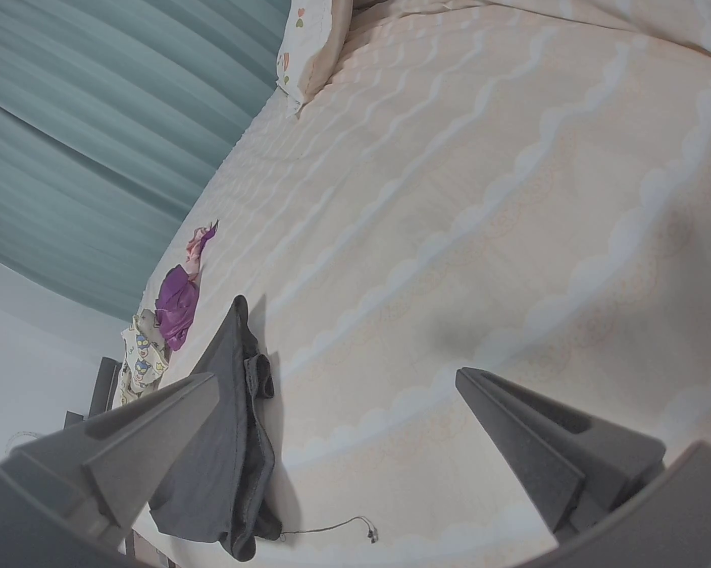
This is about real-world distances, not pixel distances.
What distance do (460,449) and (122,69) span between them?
1880 mm

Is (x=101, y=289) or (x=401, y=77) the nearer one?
(x=401, y=77)

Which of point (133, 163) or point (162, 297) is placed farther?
point (133, 163)

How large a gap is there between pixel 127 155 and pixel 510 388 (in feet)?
6.481

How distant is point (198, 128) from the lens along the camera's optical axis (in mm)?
1190

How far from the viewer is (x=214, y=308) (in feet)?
1.333

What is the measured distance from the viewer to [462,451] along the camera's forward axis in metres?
0.117

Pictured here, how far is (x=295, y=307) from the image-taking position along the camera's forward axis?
25.4 centimetres

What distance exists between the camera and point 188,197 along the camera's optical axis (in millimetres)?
1496

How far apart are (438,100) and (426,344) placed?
0.733 feet

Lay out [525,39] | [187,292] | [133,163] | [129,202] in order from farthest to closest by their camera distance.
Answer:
[129,202], [133,163], [187,292], [525,39]

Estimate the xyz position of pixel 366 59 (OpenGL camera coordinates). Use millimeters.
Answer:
(30, 403, -369)

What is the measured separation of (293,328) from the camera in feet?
0.804

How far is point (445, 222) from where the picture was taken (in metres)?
0.171

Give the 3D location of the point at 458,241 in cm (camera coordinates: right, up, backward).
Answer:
(6.6, 2.5, -16.0)

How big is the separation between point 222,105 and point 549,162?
162.2 cm

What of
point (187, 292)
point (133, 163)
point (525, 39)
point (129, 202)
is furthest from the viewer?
point (129, 202)

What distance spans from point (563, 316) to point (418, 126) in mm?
204

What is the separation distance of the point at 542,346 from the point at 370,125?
0.932 ft

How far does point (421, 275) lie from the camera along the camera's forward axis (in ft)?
0.560

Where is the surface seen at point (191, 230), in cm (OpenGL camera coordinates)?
(-66.9, 20.5, -92.4)

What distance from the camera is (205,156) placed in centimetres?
133.6

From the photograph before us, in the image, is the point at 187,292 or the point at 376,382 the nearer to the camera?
the point at 376,382
